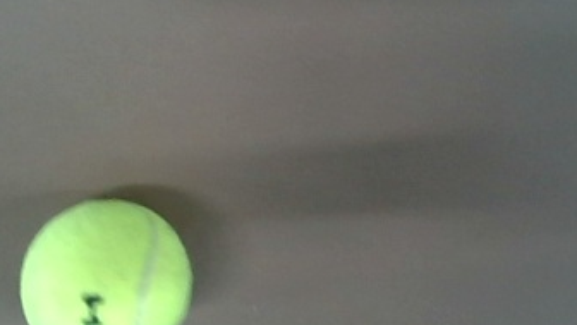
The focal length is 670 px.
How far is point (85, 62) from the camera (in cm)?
26.6
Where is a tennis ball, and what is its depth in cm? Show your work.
Pixel: (107, 284)
Endpoints: (19, 284), (191, 284)
Size in pixels = 191 - 19 = 172 px
True size ≈ 6.5 cm
Distance = focal length × true size / size in pixels = 670 × 6.5 / 172 = 25.3 cm
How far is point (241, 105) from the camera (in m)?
0.28
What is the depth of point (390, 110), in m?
0.29
